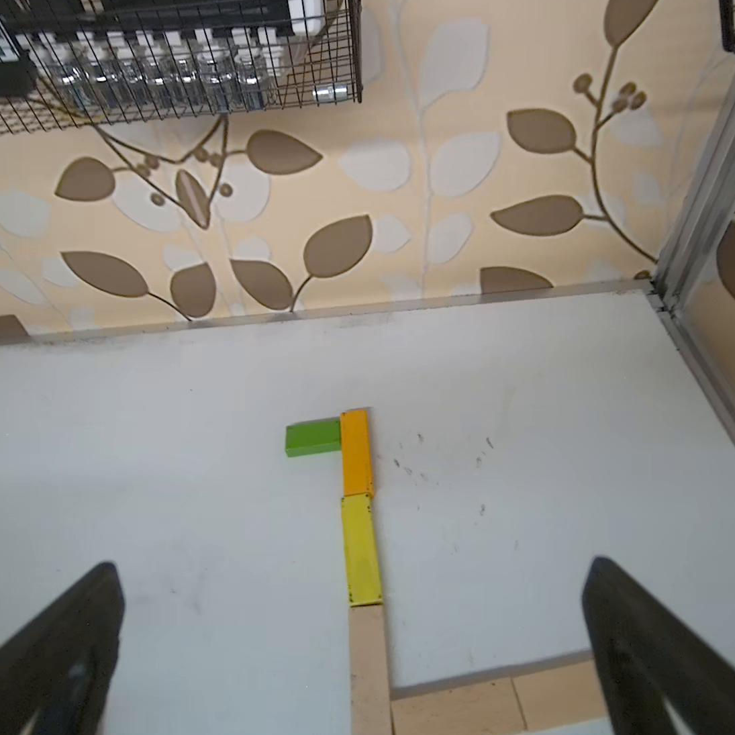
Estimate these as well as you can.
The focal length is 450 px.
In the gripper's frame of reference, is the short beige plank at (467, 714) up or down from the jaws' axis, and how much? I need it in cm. down 29.0 cm
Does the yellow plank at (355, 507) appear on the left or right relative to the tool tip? right
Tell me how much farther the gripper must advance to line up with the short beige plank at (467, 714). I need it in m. ~0.118 m
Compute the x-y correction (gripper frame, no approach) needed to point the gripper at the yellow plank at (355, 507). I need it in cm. right 1.4 cm and down 24.2 cm
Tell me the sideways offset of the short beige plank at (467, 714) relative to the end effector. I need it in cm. right 9.3 cm
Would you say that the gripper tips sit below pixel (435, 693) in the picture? no
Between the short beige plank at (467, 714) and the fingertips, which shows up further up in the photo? the fingertips
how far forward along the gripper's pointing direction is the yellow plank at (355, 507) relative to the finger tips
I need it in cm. ~25.5 cm
